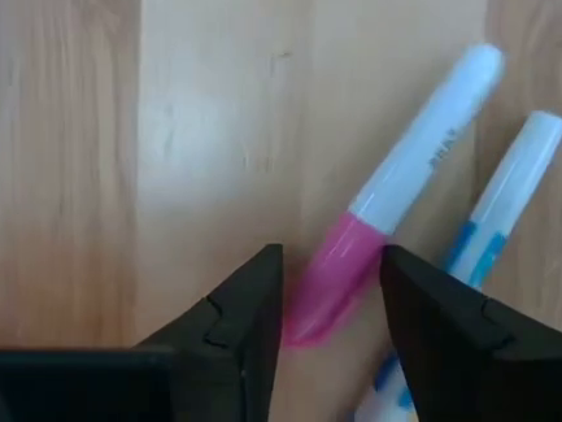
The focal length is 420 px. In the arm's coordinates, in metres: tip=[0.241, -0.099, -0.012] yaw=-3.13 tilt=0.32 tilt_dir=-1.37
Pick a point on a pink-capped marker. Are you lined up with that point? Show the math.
Pink-capped marker: pixel (400, 195)
Spot straight below the gripper: (336, 265)
Offset right in the picture ≈ 0.014 m
Offset up in the picture ≈ 0.019 m
Picture right, in the arm's axes = (cos(yaw), sin(yaw)) = (cos(-3.13), sin(-3.13)) = (-1.000, -0.012)
Picture up, in the arm's axes = (-sin(yaw), cos(yaw)) = (0.012, -1.000)
Move = offset right × picture right + offset up × picture up = 0.014 × (-1.000, -0.012) + 0.019 × (0.012, -1.000) = (-0.014, -0.019) m
Goal = tip + move = (0.241, -0.099) + (-0.014, -0.019) = (0.227, -0.118) m
Length of the move = √((-0.014)² + (-0.019)²) = 0.024 m
Lined up (within 0.02 m)? 0.024 ≥ 0.02, so no
